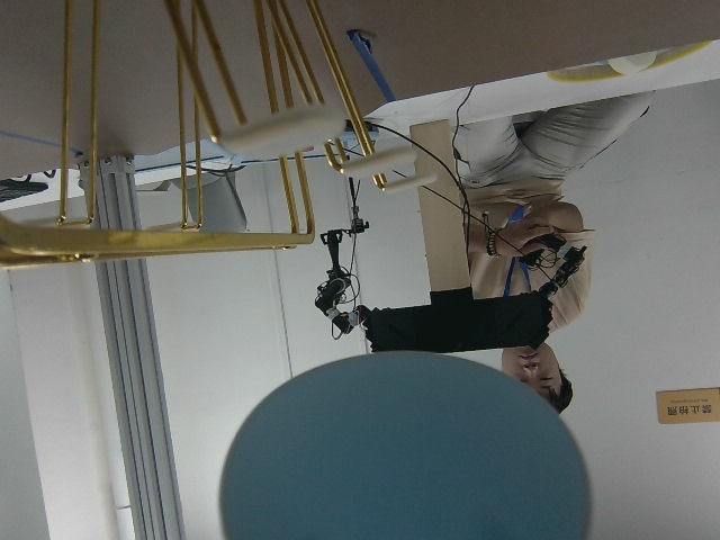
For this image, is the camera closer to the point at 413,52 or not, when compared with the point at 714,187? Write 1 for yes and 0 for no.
1
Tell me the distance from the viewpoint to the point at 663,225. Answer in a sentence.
The point at 663,225 has a depth from the camera of 229.2 cm.
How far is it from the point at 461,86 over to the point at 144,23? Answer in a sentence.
The 3D distance between the point at 461,86 and the point at 144,23 comes to 37.0 cm.
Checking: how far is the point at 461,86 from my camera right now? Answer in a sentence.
The distance from the camera to the point at 461,86 is 61.3 cm.
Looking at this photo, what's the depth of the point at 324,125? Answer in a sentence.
Relative to the camera, the point at 324,125 sits at a depth of 11.1 cm.
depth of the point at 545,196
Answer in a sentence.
The depth of the point at 545,196 is 161.9 cm.
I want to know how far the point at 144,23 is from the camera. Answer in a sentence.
Looking through the camera, the point at 144,23 is about 36.5 cm away.
